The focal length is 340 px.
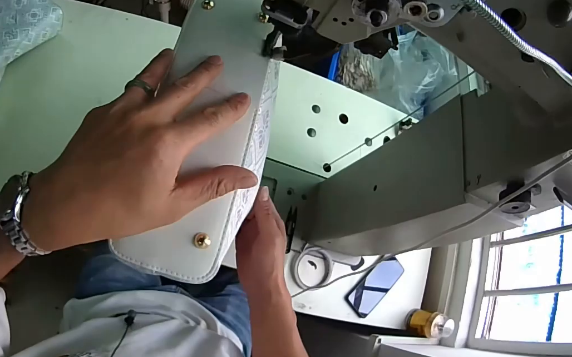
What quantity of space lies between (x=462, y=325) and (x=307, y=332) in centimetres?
60.4

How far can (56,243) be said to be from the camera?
191 mm

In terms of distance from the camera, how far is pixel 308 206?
29.94 inches

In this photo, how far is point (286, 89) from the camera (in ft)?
2.707

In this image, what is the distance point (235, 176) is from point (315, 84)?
662mm

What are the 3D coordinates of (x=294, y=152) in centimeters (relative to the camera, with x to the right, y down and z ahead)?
(1.9, -6.0, 80.3)

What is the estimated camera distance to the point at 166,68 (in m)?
0.259

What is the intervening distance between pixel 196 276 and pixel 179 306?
0.386 meters

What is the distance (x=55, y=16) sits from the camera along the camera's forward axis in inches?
22.77

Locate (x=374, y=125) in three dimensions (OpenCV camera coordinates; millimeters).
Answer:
(240, -136, 890)

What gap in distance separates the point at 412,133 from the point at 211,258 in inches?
14.29

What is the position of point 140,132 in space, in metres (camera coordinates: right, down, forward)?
(-0.089, -0.029, 0.197)

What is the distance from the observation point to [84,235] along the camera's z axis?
0.194 meters

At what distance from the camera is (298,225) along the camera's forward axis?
2.460 feet

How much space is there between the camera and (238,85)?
282mm

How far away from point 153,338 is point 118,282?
23.1cm

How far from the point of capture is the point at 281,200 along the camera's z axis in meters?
0.763
